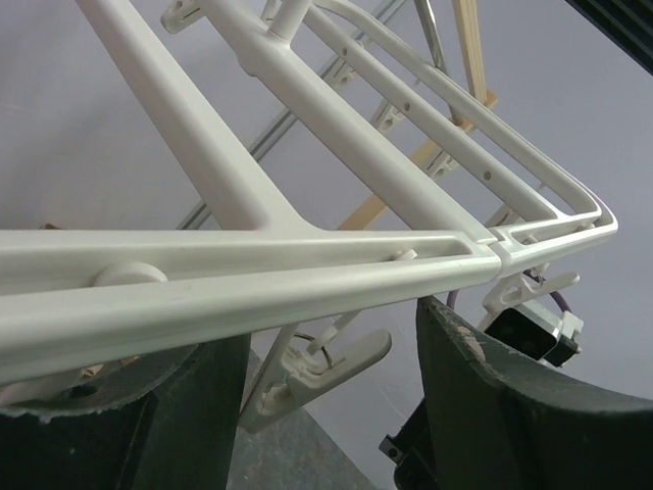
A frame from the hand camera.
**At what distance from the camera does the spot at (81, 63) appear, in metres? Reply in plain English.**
The spot at (81, 63) has a depth from the camera of 0.492 metres.

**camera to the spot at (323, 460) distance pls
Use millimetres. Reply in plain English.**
Measured from the camera, the spot at (323, 460) is 837 millimetres away.

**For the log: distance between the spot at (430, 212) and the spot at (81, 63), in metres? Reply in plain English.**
The estimated distance from the spot at (81, 63) to the spot at (430, 212) is 0.488 metres.

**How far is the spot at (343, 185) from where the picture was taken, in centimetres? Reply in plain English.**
The spot at (343, 185) has a depth from the camera of 93.3 centimetres.

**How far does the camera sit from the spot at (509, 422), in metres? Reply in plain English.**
The spot at (509, 422) is at a depth of 0.067 metres.

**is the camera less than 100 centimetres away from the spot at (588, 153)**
Yep

